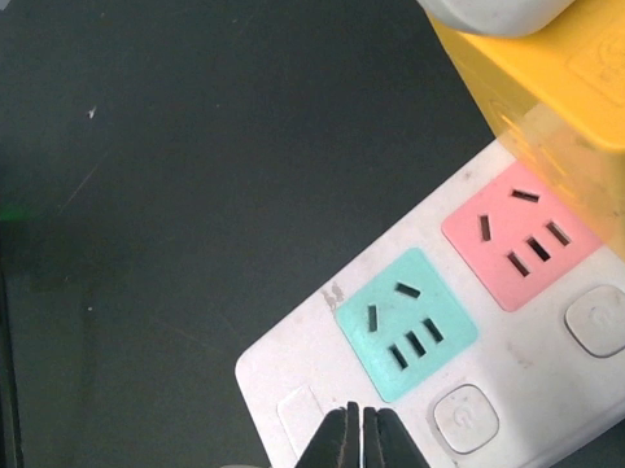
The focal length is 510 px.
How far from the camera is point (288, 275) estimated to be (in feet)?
0.692

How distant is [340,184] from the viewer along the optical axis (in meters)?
0.211

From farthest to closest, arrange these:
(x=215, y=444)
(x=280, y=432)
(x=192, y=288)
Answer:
(x=192, y=288)
(x=215, y=444)
(x=280, y=432)

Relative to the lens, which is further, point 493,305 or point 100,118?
point 100,118

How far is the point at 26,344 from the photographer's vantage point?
1.006ft

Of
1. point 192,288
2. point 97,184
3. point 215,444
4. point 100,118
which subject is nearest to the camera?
point 215,444

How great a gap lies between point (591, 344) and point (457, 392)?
3.5 centimetres

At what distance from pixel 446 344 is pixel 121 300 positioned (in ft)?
0.626

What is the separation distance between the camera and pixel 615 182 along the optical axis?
0.255ft

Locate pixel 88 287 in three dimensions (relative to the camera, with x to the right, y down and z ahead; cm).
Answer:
(-12.4, 3.0, 28.9)

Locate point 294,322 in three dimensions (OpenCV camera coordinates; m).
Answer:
(-0.006, 0.029, 0.165)

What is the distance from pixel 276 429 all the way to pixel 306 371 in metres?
0.020

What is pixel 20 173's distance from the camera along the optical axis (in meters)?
0.384

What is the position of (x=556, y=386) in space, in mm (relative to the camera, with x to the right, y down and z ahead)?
(59, 37, 116)

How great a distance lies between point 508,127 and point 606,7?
43mm

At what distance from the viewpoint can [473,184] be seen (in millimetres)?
145

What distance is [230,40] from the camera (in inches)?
11.33

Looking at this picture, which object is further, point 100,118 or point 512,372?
point 100,118

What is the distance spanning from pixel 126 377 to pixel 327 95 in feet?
0.540

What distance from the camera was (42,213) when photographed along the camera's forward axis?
346 millimetres

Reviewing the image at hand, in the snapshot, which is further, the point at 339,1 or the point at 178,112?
the point at 178,112

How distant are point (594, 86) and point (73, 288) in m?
0.292

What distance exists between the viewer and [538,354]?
0.396ft
